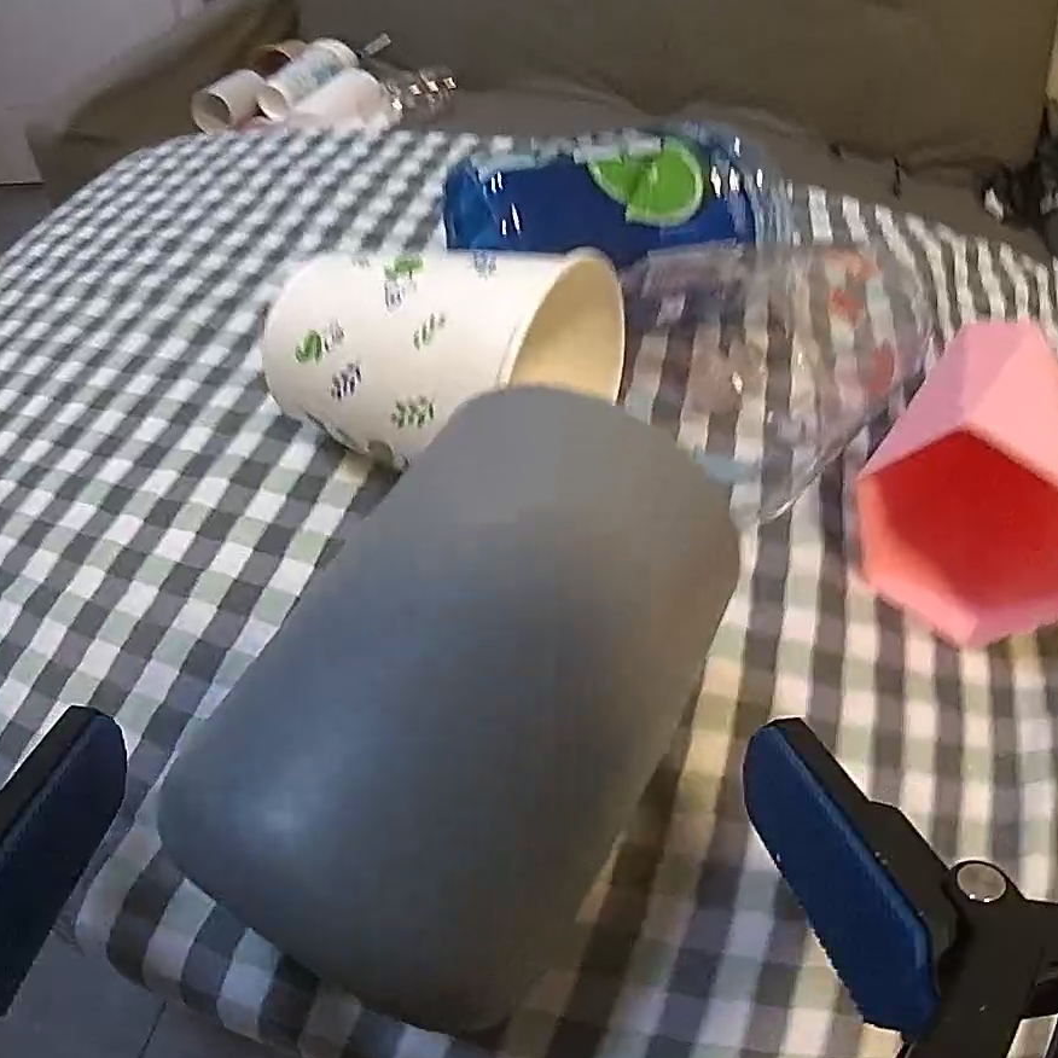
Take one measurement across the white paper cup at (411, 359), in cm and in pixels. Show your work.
Actual size ≈ 10.2 cm
Opposite edges: (262, 363), (623, 354)
Size in pixels = √((623 − 262)² + (363 − 354)²) = 361 px
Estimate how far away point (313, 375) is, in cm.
18.4
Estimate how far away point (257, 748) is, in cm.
9.4
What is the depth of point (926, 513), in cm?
16.7
